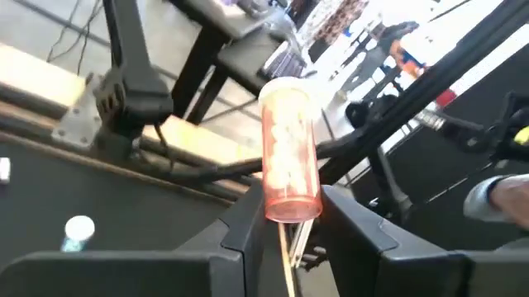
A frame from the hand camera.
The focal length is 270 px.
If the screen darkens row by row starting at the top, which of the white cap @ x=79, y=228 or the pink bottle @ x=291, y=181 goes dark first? the pink bottle
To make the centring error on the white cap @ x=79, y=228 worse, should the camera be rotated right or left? right
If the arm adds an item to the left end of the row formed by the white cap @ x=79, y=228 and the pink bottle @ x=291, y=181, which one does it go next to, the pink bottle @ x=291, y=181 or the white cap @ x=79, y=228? the white cap
